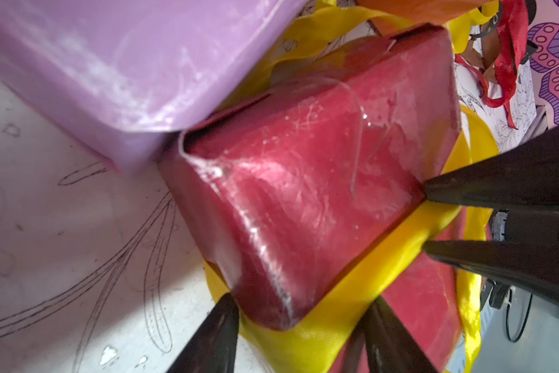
**How far should you strafe to line up with the dark red gift box near (306, 170)? Answer in a sentence.**
The side-to-side move that centers the gripper on the dark red gift box near (306, 170) is 1 mm to the right.

**In this picture, how far from the camera is the dark red gift box near (306, 170)? Answer in a sentence.**
Seen from the camera, the dark red gift box near (306, 170) lies at a depth of 76 mm.

